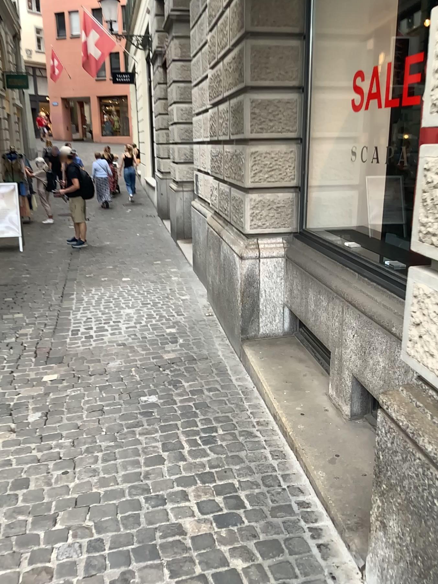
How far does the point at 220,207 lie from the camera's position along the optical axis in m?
4.21

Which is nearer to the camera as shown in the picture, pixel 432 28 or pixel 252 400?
pixel 432 28

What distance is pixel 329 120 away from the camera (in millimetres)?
3489

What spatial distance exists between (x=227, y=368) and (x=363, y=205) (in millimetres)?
1540

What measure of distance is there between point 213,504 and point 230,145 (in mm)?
2540

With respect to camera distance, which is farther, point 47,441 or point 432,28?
point 47,441

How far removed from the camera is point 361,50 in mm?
3411

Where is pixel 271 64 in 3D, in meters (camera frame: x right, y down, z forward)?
(0.34, -1.45, 3.27)

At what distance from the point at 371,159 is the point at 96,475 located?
8.99 feet

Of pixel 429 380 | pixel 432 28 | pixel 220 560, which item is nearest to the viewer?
pixel 432 28

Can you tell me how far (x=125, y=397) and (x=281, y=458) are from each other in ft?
3.69

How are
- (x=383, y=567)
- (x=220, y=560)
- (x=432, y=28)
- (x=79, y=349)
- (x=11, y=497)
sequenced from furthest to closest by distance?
(x=79, y=349)
(x=11, y=497)
(x=220, y=560)
(x=383, y=567)
(x=432, y=28)

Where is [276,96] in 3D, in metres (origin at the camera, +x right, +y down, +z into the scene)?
(0.37, -1.27, 3.32)

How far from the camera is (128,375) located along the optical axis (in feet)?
11.5

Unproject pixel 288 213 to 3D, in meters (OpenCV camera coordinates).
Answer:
(0.48, -0.55, 3.55)

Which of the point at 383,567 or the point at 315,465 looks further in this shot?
the point at 315,465

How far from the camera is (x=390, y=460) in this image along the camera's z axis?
1506 mm

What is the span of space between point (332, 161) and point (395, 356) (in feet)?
5.94

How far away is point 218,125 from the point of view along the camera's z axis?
13.0 ft

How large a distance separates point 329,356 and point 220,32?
2.58m

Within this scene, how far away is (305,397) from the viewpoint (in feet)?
9.36

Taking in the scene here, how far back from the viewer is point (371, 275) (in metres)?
2.60

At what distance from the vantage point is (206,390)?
3.23m
